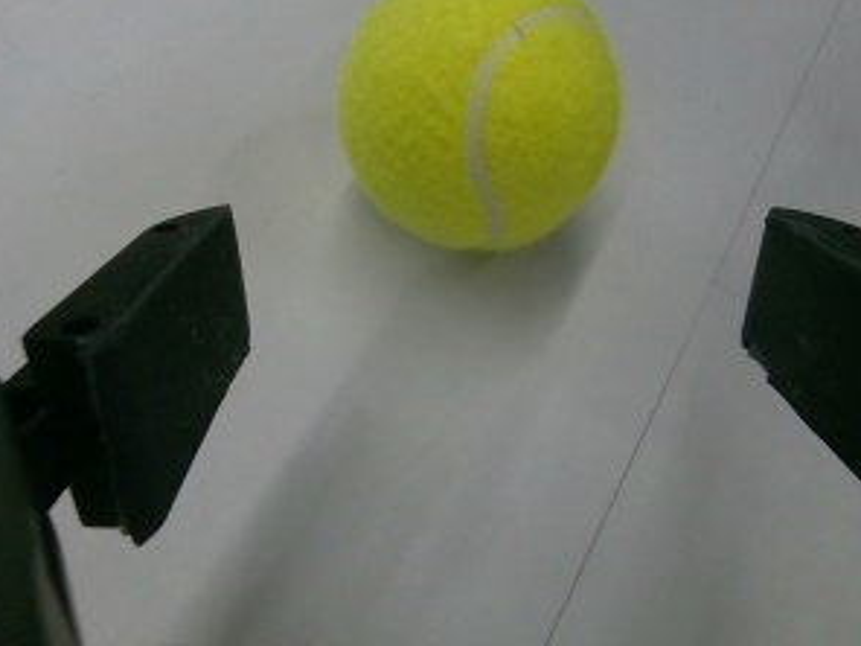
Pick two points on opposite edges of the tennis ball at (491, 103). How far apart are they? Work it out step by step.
Physical size ≈ 6.0 cm
Opposite edges: (338, 103), (618, 103)
Apparent size = 618 - 338 = 280 px
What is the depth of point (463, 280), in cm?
16.5
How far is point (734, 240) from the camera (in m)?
0.187
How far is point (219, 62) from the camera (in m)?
0.191
